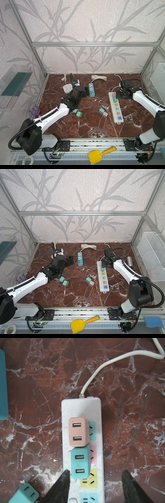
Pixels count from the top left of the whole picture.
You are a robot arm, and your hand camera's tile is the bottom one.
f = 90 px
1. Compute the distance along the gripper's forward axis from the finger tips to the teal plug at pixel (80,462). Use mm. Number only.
32
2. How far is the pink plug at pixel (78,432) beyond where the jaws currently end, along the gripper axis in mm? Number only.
52
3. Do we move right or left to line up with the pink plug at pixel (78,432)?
left
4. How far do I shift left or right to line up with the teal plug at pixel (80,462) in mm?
left by 19
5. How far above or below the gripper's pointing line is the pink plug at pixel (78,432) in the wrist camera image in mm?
up by 14
